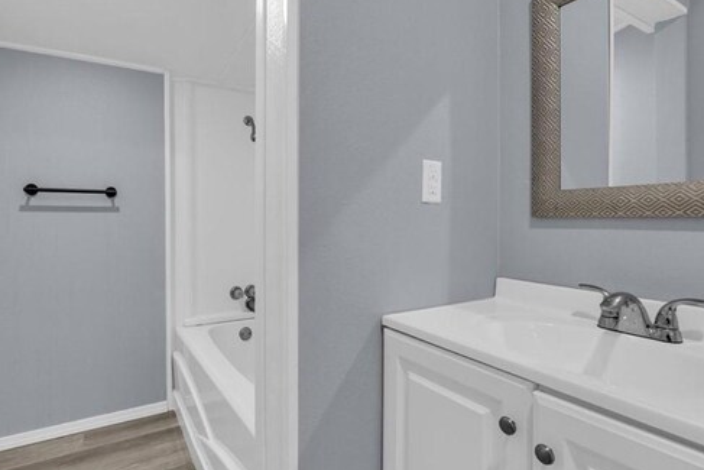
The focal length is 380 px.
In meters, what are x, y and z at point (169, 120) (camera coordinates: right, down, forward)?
(-1.19, -0.74, 2.39)

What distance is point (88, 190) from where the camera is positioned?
214 cm

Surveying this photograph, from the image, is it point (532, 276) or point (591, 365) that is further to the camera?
point (532, 276)

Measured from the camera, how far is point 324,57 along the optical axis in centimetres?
91

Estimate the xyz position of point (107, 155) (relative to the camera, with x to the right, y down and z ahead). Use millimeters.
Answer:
(-1479, -482, 2198)

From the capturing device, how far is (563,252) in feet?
3.89

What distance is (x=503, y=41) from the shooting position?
130 cm

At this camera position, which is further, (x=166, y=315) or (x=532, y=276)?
(x=166, y=315)

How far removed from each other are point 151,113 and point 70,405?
71.1 inches

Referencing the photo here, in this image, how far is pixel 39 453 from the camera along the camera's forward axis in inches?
77.7

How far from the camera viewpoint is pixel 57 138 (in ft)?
6.74

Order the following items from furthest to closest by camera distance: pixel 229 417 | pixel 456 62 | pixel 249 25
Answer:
pixel 249 25
pixel 229 417
pixel 456 62

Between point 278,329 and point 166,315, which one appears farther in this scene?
point 166,315

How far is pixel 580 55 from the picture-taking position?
3.76ft

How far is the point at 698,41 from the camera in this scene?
94cm

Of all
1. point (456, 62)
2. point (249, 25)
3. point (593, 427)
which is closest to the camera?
point (593, 427)

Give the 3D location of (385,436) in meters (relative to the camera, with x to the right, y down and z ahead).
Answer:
(0.08, 0.52, 1.04)

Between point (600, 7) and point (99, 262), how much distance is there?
2589 millimetres

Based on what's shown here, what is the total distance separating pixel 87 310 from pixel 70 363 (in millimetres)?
312

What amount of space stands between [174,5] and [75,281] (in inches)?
63.8

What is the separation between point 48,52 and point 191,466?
238cm

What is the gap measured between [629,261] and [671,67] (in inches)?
19.2

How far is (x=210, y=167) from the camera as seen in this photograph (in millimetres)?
2564
